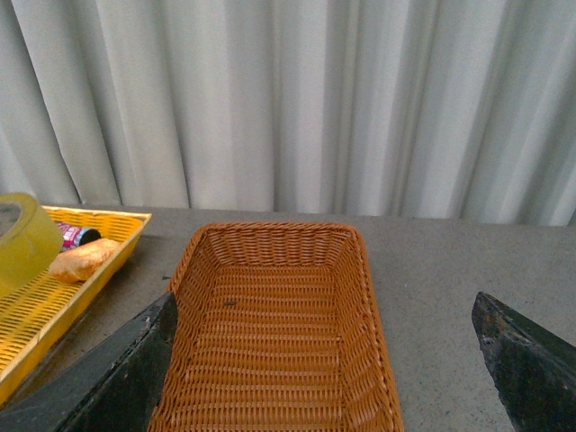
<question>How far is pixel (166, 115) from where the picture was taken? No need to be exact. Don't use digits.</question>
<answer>Sixty-three centimetres</answer>
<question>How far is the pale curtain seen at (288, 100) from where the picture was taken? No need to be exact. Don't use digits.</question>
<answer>Sixty-three centimetres</answer>
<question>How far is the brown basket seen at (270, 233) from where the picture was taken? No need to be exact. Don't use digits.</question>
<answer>Fifty-four centimetres</answer>
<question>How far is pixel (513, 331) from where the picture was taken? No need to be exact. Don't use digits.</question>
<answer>Eight centimetres</answer>
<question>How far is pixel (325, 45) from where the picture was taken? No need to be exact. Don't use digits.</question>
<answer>Fifty-six centimetres</answer>
